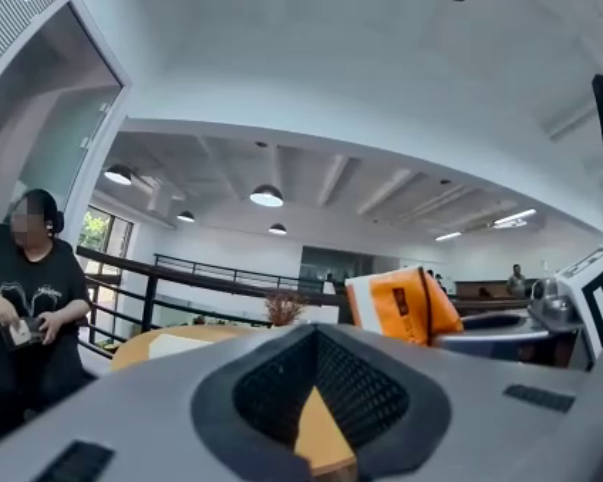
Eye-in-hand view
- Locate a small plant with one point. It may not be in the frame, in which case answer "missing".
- column 280, row 307
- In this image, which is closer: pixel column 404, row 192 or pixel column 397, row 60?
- Pixel column 397, row 60.
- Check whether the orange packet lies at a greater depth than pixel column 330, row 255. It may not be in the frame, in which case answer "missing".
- No.
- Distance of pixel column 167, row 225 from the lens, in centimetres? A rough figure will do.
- About 486 centimeters.
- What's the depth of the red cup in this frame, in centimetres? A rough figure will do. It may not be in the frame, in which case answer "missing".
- missing
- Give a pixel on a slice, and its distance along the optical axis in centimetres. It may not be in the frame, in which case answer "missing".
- missing
